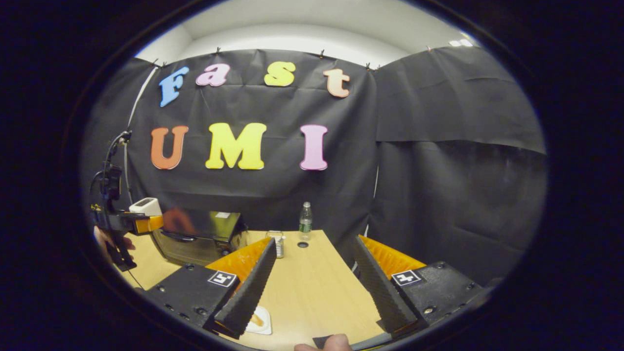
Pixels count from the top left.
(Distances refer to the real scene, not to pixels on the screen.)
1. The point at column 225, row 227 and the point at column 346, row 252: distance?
98.6 cm.
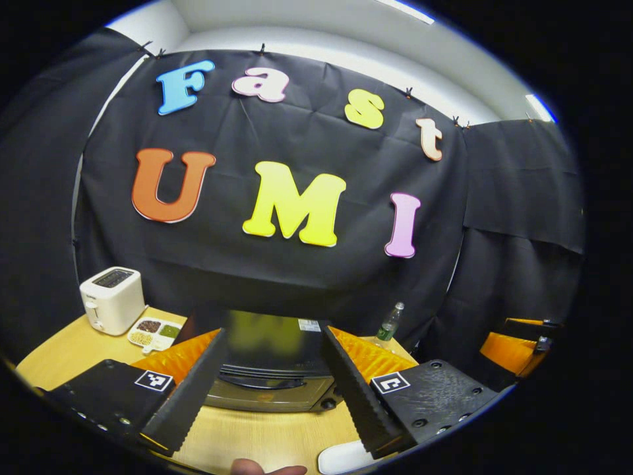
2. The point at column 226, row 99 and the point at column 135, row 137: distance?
40.5 cm.
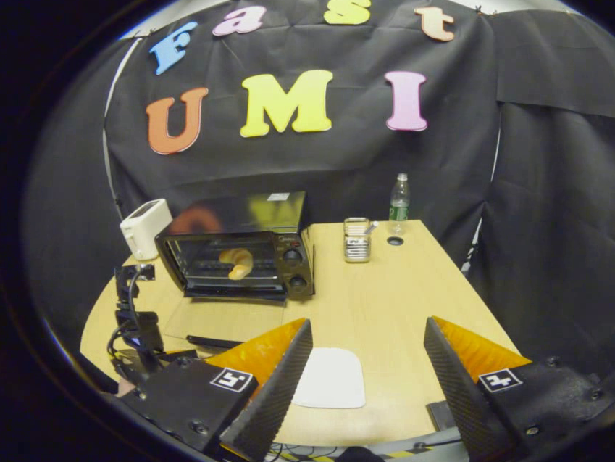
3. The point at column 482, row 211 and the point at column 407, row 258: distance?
65.6 cm.
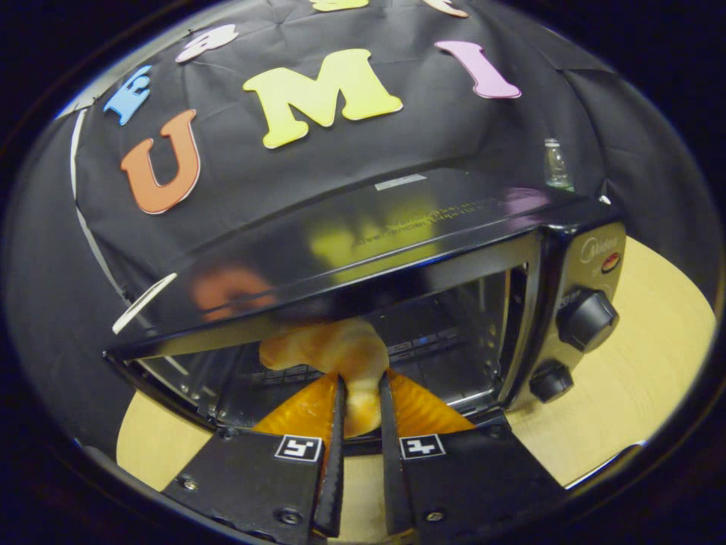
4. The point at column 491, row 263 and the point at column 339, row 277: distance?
6.0 cm.
